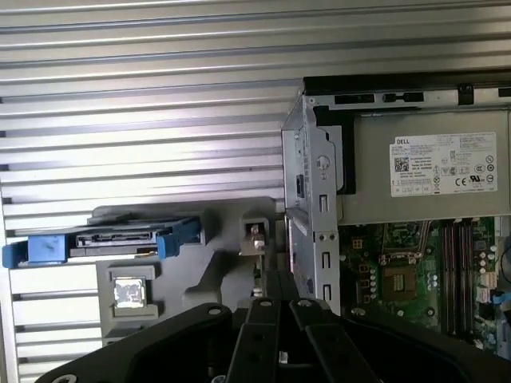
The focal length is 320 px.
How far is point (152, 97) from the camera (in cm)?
37.2
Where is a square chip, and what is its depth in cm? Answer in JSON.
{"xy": [128, 287], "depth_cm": 36.4}
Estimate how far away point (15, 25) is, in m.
0.368
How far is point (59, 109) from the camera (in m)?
0.373
